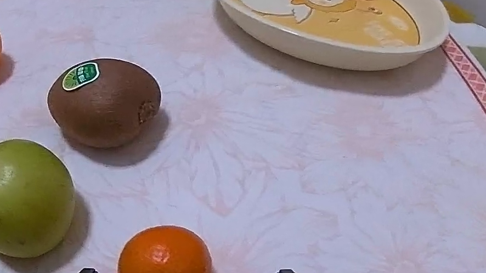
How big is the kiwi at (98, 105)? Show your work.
Real size ≈ 5.1 cm
Opposite edges: (70, 139), (134, 64)
Apparent size = √((134 - 70)² + (139 - 64)²) = 99 px
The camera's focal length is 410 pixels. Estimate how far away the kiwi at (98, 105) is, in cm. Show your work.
Depth = focal length · real size / apparent size = 410 · 5.1 / 99 = 21.1 cm
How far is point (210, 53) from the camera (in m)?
0.274
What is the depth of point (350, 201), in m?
0.199
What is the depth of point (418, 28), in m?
0.285
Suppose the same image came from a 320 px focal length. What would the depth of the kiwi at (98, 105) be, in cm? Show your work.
Depth = focal length · real size / apparent size = 320 · 5.1 / 99 = 16.5 cm
